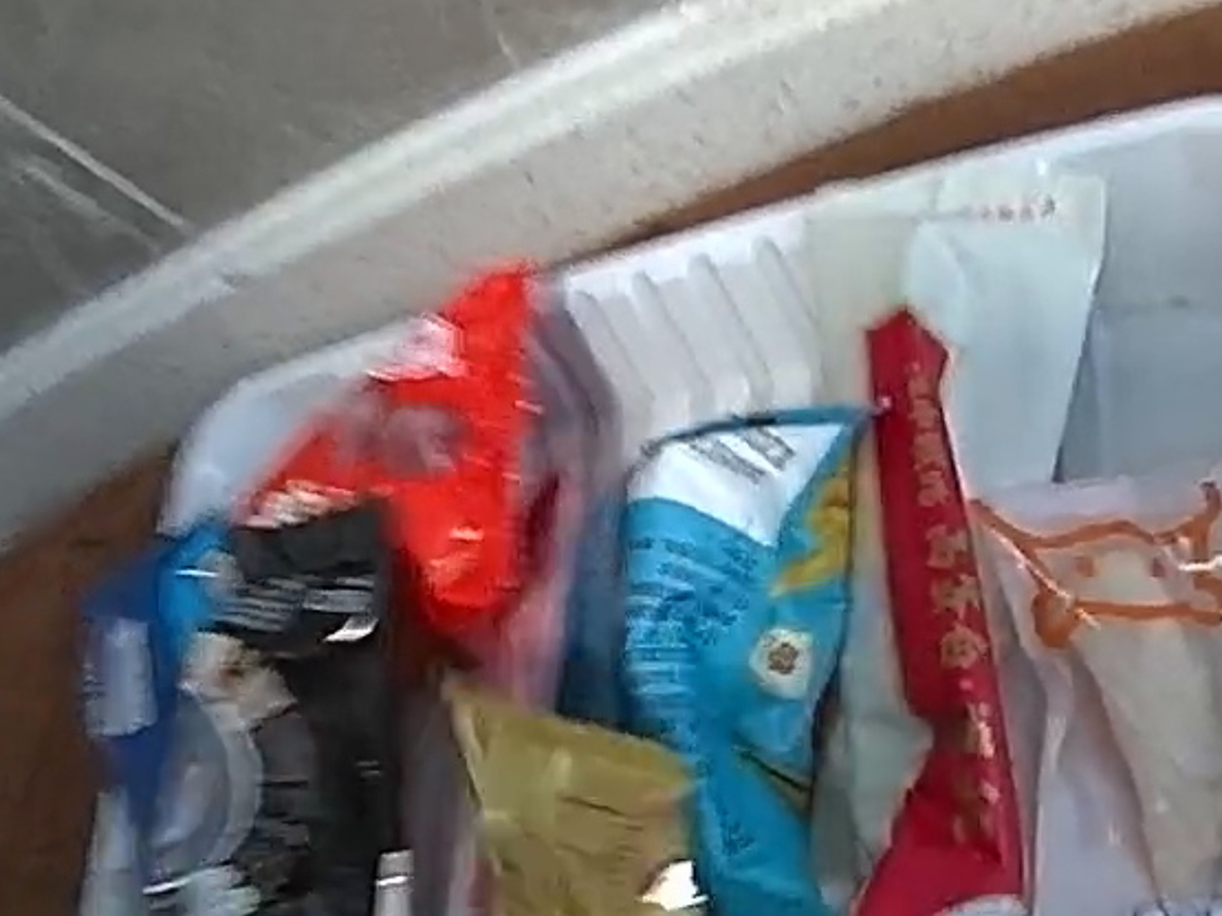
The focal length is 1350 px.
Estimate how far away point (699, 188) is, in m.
0.270
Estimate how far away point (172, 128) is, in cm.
28.1
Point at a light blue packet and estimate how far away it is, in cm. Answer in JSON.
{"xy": [747, 685], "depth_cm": 20.8}
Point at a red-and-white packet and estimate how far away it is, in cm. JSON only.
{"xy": [945, 685], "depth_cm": 19.0}
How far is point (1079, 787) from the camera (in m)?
0.189
